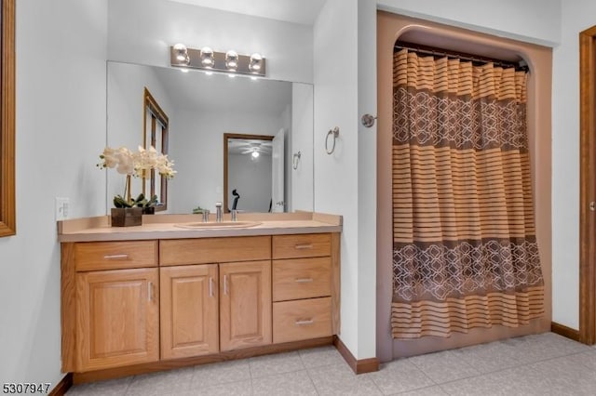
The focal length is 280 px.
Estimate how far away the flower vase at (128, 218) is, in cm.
183.9
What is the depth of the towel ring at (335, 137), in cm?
200.4
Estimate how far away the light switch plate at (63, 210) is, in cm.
148.7
